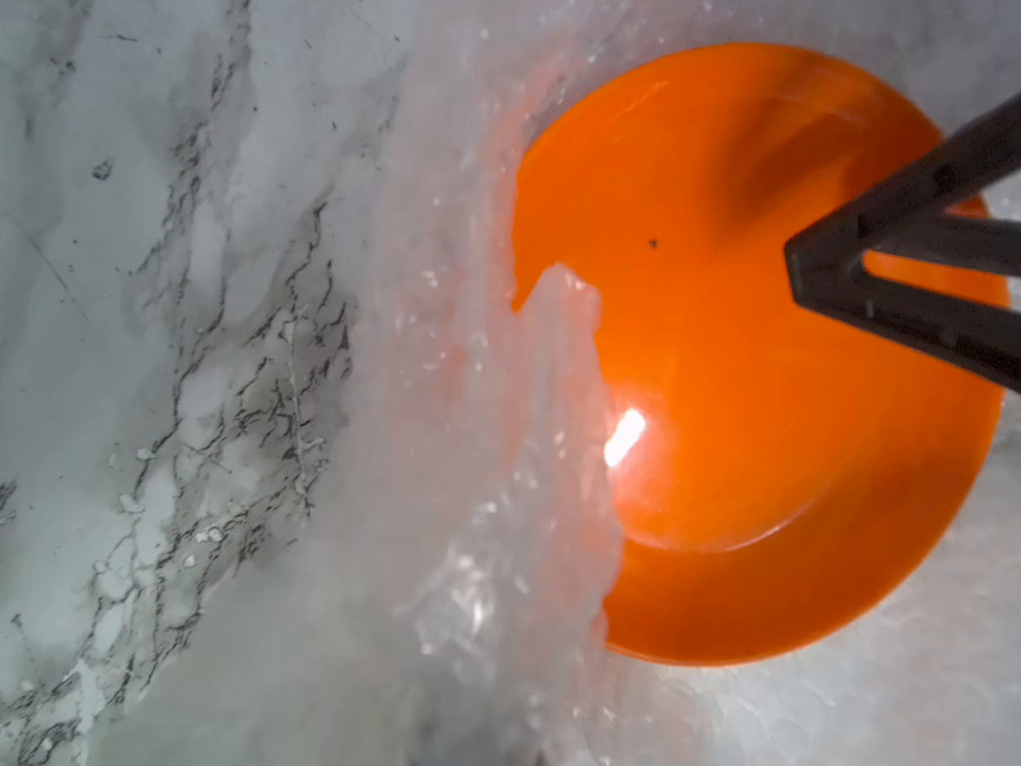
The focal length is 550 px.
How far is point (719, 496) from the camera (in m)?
0.156
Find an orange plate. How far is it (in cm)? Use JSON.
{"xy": [797, 471], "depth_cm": 15.4}
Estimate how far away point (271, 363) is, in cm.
17.8
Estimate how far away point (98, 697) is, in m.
0.204
